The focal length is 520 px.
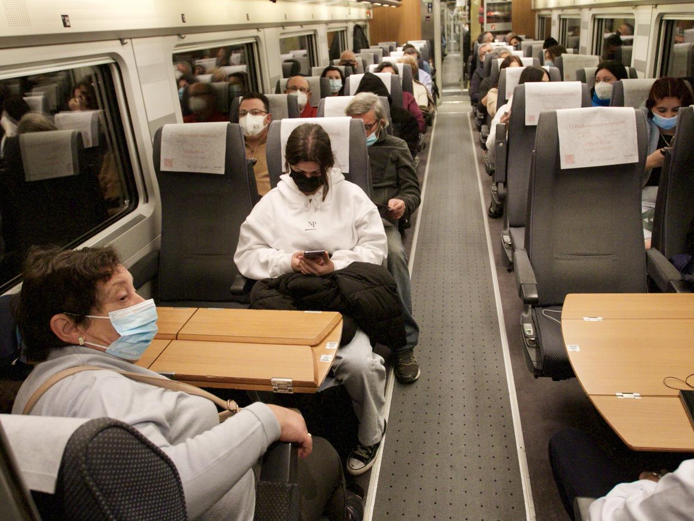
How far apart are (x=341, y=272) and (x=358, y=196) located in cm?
51

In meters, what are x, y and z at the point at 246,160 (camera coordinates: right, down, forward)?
(-0.58, -0.59, 3.08)

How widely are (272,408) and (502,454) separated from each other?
1464 mm

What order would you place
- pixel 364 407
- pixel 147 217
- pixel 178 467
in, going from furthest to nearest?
pixel 147 217 → pixel 364 407 → pixel 178 467

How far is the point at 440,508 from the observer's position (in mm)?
2300

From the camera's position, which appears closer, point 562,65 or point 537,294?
point 537,294

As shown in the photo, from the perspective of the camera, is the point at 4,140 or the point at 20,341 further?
the point at 4,140

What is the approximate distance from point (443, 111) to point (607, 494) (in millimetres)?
10576

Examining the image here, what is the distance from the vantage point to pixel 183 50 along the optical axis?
4.20m

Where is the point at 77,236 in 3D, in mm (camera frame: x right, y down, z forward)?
(-1529, -142, 3056)

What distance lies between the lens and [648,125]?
3493mm

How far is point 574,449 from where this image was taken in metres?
1.66

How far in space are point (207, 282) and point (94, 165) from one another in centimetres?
100

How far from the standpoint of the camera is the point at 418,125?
20.0 ft

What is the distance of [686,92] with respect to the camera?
3.30 metres

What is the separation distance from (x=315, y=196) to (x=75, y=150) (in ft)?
4.60

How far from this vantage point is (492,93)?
6.20 m

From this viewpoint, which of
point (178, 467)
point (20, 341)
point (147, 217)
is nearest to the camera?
point (178, 467)

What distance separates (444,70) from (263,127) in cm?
1492

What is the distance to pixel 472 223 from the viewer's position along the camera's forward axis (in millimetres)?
5158

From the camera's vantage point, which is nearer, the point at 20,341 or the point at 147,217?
the point at 20,341

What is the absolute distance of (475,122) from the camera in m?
9.38

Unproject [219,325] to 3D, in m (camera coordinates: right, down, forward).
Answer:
(-0.53, 0.27, 2.22)
